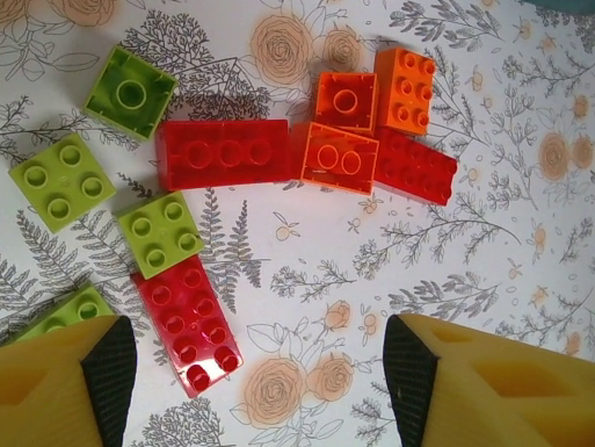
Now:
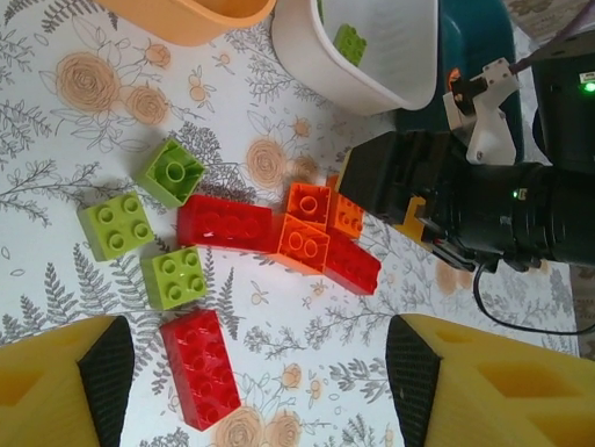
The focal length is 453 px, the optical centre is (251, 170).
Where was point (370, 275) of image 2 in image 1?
[441, 182]
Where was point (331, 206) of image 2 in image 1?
[379, 98]
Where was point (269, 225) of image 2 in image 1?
[286, 143]
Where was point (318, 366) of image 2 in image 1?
[373, 298]
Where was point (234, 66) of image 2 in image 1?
out of view
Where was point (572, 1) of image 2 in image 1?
out of view
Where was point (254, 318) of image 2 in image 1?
[282, 257]
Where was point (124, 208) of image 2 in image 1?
[62, 161]
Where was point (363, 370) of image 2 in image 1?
[434, 292]
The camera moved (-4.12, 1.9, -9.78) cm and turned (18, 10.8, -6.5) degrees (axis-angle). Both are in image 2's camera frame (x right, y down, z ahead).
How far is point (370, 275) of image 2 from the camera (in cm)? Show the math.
Same point in image 1: (441, 182)
Lens distortion: small
With the camera's turn undone = (441, 182) rotated by (-18, -10.8, 6.5) degrees = (345, 343)
Disparity in y = 343 - 275 = 68 px
Pixels from centre = 343 - 170 = 173 px
Depth = (focal length · move down - pixels from centre · move ahead) / disparity = (453 · 1.9 - 173 · (-9.78)) / 68 = (860.7 - (-1691.94)) / 68 = 2552.64 / 68 = 37.5 cm
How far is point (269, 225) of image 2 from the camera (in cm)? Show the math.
Same point in image 1: (286, 143)
Lens distortion: small
With the camera's turn undone = (286, 143) rotated by (-18, -10.8, 6.5) degrees = (194, 288)
Disparity in x = 194 - 269 = -75 px
Pixels from centre = 194 - 251 = -57 px
Depth = (focal length · move right - pixels from centre · move ahead) / disparity = (453 · (-4.12) - (-57) · (-9.78)) / (-75) = (-1866.36 - 557.46) / (-75) = -2423.82 / (-75) = 32.3 cm
